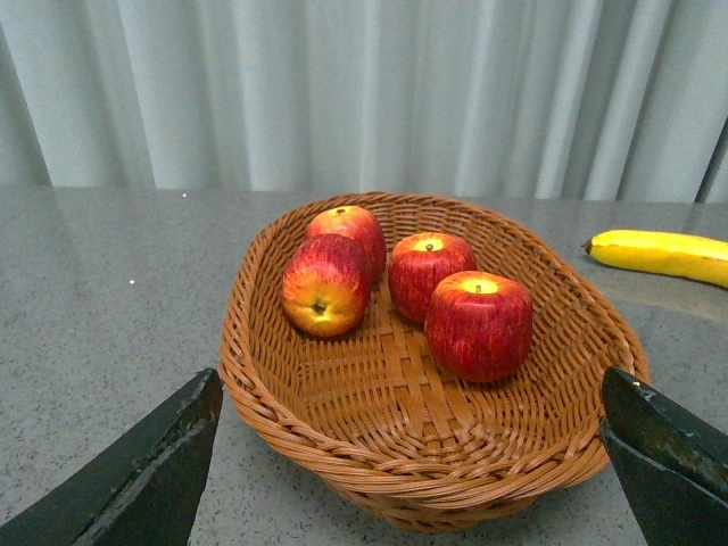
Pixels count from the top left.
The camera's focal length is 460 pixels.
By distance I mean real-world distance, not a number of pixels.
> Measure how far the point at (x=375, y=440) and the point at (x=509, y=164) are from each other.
about 53.7 cm
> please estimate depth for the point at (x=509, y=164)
about 67.7 cm
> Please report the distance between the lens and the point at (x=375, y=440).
about 26.0 cm
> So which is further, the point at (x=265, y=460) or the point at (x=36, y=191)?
the point at (x=36, y=191)
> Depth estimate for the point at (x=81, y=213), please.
about 58.9 cm
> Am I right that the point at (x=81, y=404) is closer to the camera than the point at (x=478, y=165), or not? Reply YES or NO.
YES
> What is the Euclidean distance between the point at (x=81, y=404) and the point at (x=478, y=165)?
about 56.1 cm
